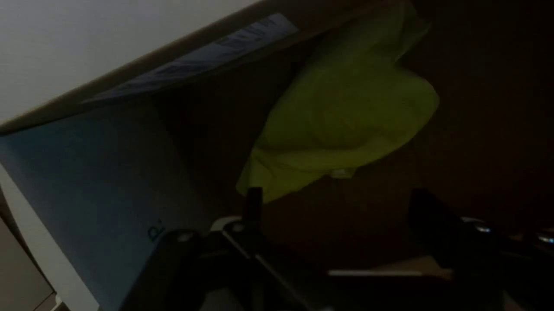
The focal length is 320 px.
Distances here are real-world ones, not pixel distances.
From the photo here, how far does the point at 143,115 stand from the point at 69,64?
0.706ft

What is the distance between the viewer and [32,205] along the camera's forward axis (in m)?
0.22

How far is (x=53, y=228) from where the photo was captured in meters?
0.23

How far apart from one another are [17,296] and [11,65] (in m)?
1.31

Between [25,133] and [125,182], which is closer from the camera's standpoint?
[25,133]

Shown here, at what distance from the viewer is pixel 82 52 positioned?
1.510ft

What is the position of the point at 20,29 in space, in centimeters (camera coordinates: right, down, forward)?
(-37.5, -18.6, 46.3)

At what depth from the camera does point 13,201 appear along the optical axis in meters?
0.56

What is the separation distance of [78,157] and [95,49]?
268 mm

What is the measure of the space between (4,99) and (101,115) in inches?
13.91

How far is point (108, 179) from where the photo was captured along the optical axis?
28.3 cm

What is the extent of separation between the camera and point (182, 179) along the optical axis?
388 mm

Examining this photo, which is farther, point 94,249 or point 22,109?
point 22,109

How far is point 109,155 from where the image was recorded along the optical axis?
11.53 inches

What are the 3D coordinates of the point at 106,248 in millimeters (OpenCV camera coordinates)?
(-141, 75, 260)

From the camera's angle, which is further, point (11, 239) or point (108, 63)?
point (11, 239)

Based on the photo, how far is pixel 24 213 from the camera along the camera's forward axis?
562mm
